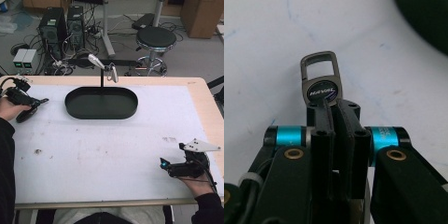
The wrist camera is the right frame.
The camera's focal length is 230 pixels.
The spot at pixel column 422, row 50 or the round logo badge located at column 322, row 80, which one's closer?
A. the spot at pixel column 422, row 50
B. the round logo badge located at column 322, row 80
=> B.
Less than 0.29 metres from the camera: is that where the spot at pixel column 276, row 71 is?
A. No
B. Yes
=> B.
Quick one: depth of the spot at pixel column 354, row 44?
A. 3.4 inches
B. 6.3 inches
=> B.
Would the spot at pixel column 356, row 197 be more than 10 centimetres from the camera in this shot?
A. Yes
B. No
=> B.
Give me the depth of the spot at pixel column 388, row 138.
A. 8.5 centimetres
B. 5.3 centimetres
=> A.
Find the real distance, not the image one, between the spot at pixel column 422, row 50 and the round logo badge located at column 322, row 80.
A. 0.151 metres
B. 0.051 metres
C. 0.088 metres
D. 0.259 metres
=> C.
